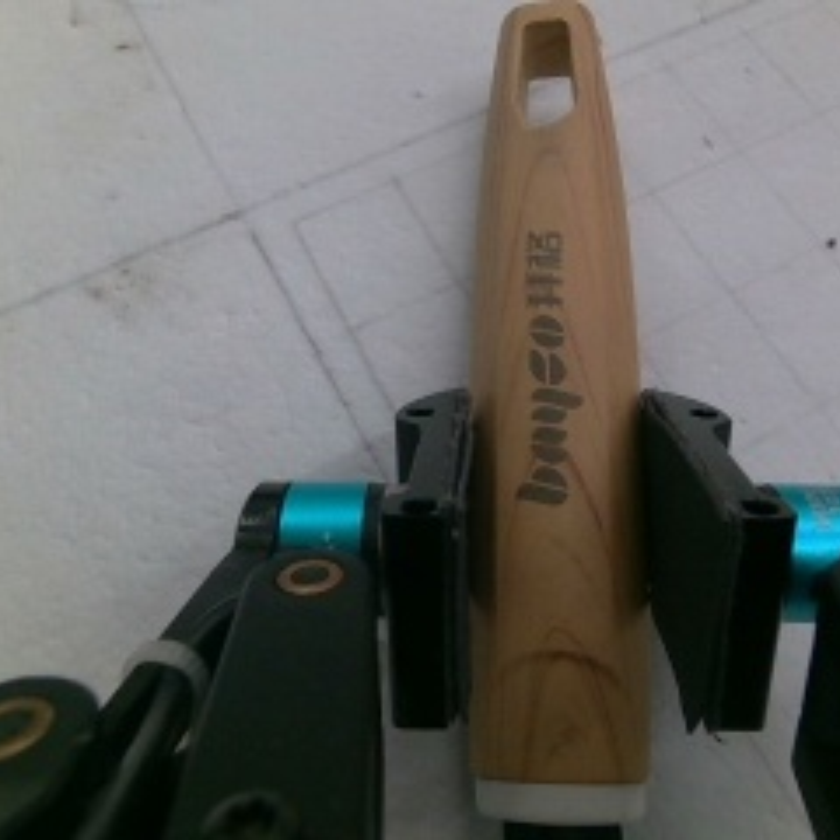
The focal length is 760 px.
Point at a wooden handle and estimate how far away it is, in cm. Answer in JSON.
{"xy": [558, 715], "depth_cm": 7.8}
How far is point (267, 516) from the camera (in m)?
0.081
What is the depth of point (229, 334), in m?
0.124
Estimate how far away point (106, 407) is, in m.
0.119
